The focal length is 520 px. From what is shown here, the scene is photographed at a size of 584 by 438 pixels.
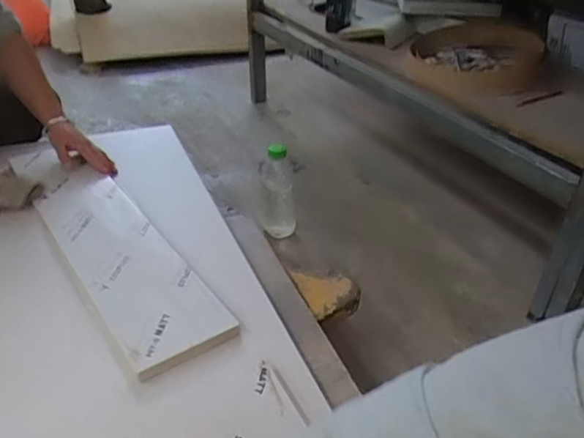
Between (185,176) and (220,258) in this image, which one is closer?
(220,258)

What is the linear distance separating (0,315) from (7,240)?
17.1 centimetres

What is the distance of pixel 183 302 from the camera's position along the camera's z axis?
740mm

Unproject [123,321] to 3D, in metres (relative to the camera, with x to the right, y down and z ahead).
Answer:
(-0.230, 0.139, 0.703)

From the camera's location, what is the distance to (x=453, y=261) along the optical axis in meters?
1.080

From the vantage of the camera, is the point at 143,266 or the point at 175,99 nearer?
the point at 143,266

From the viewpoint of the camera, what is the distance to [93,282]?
2.473 ft

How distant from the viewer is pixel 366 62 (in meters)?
1.209

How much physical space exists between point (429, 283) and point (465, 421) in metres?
0.775

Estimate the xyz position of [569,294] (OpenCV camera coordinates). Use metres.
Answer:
(0.484, 0.131, 0.898)

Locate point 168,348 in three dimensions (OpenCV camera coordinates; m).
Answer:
(-0.161, 0.168, 0.671)

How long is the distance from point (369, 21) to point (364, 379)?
1059 mm

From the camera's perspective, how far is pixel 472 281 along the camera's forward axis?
41.52 inches

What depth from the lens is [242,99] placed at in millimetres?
1710

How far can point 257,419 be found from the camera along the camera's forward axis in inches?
23.00

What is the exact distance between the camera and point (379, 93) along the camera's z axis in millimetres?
1184

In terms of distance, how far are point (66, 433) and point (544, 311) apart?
0.793 m

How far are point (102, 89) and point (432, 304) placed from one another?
4.643 feet

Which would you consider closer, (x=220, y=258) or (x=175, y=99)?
(x=220, y=258)

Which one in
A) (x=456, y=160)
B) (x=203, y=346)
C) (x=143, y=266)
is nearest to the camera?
(x=203, y=346)

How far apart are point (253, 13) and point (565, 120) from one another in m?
0.942

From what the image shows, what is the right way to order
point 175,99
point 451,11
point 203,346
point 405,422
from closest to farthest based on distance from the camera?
point 405,422 < point 203,346 < point 451,11 < point 175,99

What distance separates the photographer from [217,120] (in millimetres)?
1671
